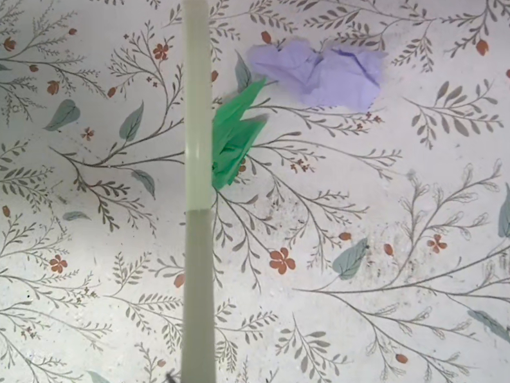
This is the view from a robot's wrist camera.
Shifting my gaze from the lilac scrap located at (323, 71) to the green scrap located at (233, 141) in this shot, do my eyes move left or right? Left.
If you slide a sheet of paper down over the printed photo from its top edge, which of the lilac scrap located at (323, 71) or the green scrap located at (233, 141) gets hidden first? The lilac scrap.
Which way, left or right in the image, would the lilac scrap located at (323, 71) be shoved if the green scrap located at (233, 141) were pushed straight into it? Right.
If y counts upward from the bottom of the image, does min(y of the lilac scrap located at (323, 71), y of the green scrap located at (233, 141)) equal the y of the lilac scrap located at (323, 71)? No.
